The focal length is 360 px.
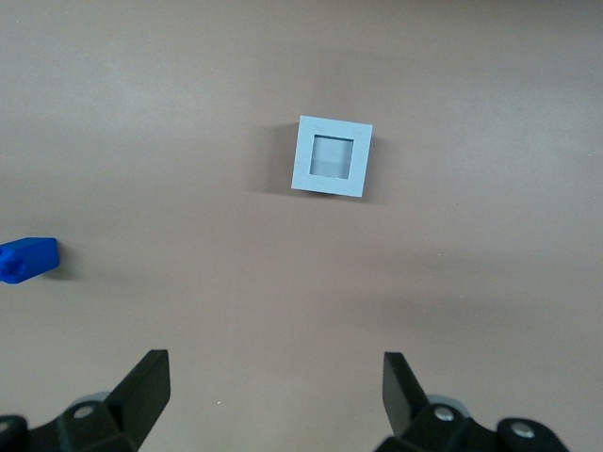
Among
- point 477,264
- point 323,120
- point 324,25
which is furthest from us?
point 477,264

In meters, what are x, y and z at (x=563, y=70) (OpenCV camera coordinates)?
(0.370, -0.225, 0.515)

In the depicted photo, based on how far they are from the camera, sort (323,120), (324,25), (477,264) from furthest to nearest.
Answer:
(477,264), (324,25), (323,120)

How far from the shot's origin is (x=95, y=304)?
0.561 m

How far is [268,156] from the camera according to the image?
526 mm

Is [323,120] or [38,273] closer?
[323,120]

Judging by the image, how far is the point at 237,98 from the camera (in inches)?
20.14

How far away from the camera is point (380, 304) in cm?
57.1

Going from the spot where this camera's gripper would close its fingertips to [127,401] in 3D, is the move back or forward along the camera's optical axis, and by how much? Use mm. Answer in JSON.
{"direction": "back", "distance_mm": 49}

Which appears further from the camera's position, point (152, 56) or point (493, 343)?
point (493, 343)

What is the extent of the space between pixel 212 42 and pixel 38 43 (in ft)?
0.781

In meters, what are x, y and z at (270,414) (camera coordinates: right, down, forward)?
(-0.058, 0.314, 0.601)

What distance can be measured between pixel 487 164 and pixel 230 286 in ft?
1.407

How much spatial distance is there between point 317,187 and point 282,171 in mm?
90

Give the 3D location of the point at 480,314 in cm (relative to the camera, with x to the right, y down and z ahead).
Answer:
(27.9, 14.0, 57.7)

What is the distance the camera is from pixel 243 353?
58.0 cm

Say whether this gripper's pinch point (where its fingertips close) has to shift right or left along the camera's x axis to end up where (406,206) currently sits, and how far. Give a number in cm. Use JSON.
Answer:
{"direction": "right", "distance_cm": 16.1}

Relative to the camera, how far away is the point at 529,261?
22.18 inches

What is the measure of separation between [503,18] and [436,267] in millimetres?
368

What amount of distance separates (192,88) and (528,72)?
47.8cm

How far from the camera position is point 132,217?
1.766 ft

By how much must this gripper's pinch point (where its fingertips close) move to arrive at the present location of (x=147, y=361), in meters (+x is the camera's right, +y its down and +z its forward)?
(-0.046, -0.006, -0.029)

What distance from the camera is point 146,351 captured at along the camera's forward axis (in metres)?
0.576

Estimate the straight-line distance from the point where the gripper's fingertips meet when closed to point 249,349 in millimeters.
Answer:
456

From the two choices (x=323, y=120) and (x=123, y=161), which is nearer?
(x=323, y=120)

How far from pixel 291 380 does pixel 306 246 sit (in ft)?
0.746

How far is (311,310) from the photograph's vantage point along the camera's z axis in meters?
0.570
